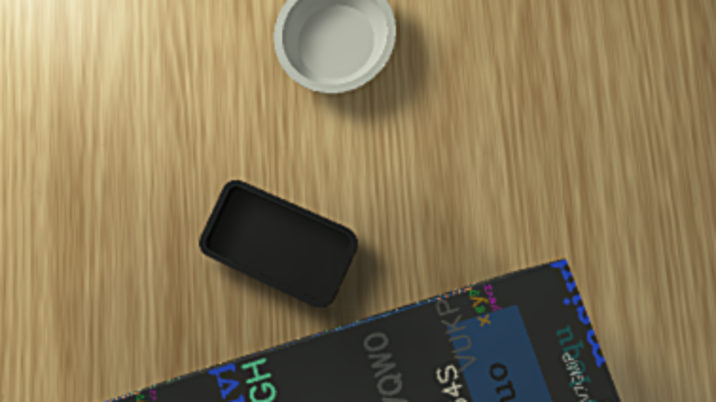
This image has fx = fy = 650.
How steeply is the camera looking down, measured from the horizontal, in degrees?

81 deg

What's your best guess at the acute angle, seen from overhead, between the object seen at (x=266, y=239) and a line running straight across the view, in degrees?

24 deg

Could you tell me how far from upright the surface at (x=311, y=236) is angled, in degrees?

90 deg

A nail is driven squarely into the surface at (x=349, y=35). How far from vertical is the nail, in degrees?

0 deg

